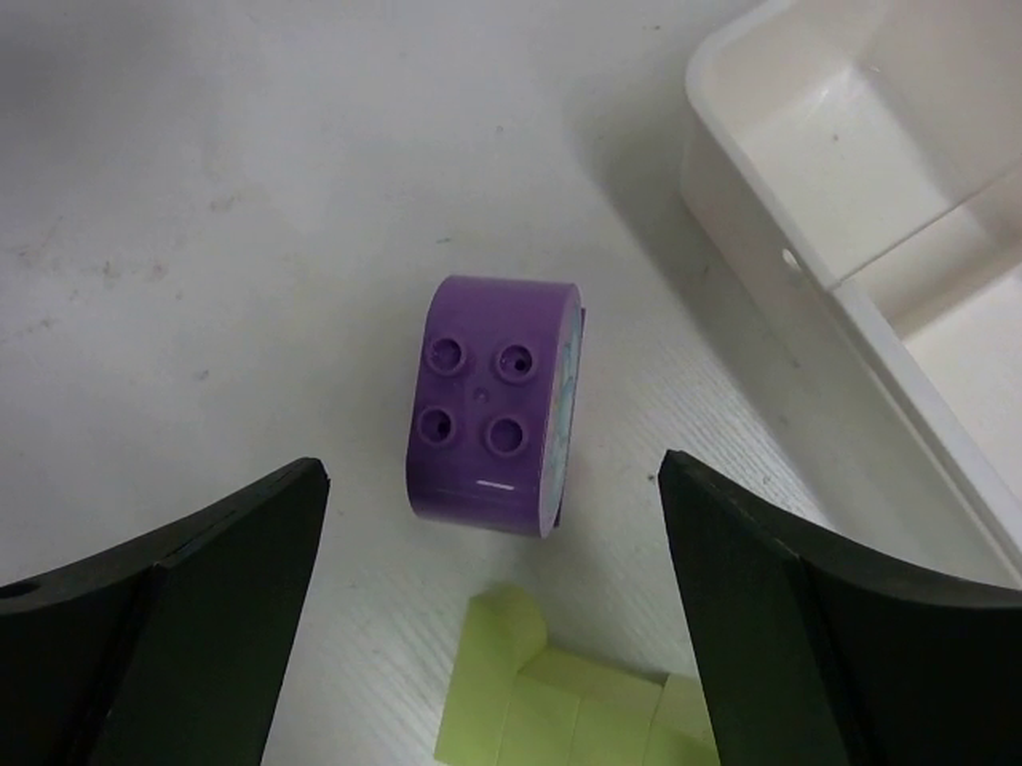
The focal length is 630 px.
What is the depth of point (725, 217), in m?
0.190
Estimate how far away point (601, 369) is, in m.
0.216
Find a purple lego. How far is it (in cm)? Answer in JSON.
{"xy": [499, 366], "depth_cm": 13.5}
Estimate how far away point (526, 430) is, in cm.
13.3
